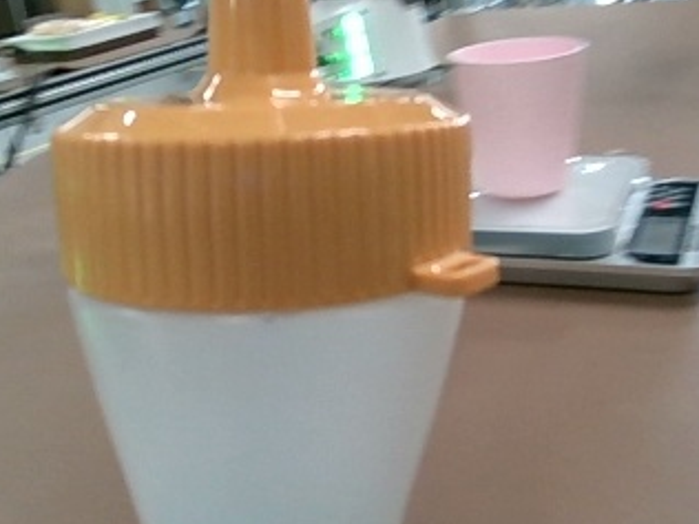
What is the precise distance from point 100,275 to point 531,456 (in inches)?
11.01

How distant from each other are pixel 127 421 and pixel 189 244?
24mm

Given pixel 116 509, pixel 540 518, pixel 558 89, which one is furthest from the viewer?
pixel 558 89

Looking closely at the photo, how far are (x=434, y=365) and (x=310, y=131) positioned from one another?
0.031 meters

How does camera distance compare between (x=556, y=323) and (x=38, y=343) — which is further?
(x=38, y=343)

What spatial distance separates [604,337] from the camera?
41.9cm

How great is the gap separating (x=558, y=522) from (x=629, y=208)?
25.5 cm

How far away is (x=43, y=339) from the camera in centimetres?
50.0

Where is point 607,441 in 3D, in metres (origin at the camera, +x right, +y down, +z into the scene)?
(0.103, 0.072, 0.340)

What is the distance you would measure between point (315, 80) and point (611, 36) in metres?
1.229

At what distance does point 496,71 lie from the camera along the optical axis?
0.467 m

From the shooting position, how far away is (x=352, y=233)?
0.273 ft

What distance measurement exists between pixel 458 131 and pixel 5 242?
656mm

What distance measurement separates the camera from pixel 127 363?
8.8cm

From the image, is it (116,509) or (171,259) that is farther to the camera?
(116,509)

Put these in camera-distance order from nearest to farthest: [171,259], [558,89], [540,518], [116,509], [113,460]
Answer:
[171,259]
[540,518]
[116,509]
[113,460]
[558,89]

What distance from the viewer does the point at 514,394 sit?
382 millimetres

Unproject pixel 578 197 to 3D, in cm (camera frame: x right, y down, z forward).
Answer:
(13.4, -3.8, 50.2)

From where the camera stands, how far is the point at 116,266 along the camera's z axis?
8.5 cm

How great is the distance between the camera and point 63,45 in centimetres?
184.2

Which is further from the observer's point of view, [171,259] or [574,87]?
[574,87]

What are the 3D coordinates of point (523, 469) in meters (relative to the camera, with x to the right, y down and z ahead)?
(0.067, 0.081, 0.330)

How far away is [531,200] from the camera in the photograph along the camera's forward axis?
50.5 centimetres
